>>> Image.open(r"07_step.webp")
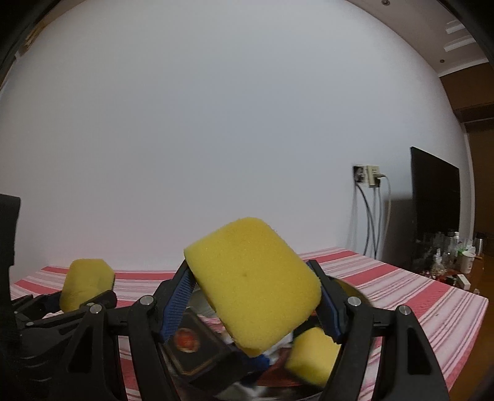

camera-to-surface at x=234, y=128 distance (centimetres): 51.1
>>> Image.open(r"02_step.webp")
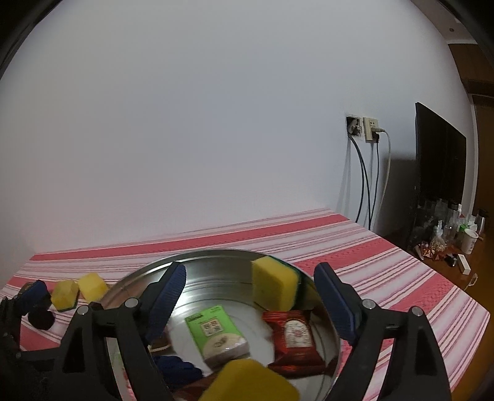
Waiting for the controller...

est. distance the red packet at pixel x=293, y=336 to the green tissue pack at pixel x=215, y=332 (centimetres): 8.0
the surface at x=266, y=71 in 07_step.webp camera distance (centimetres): 52.6
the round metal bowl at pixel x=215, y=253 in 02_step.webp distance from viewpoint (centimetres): 26.8
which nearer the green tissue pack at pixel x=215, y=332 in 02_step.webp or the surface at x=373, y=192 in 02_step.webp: green tissue pack at pixel x=215, y=332 in 02_step.webp
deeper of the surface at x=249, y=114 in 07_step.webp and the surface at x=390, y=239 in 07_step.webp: surface at x=390, y=239 in 07_step.webp
